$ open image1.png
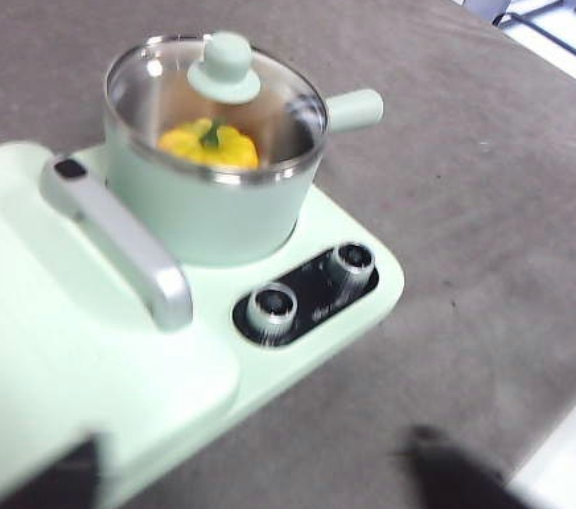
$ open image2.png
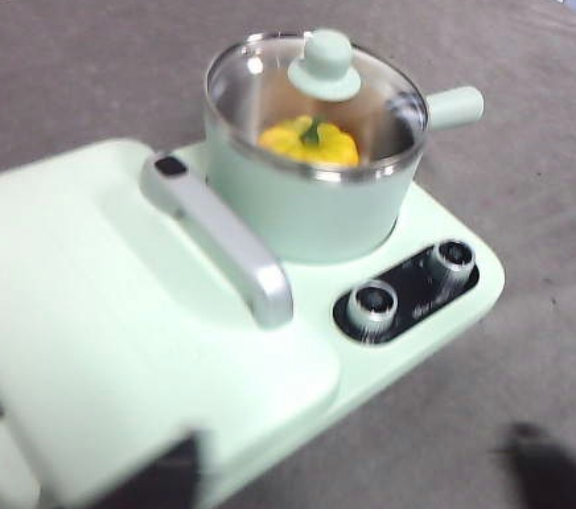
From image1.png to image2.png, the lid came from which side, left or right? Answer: left
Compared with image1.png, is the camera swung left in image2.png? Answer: yes
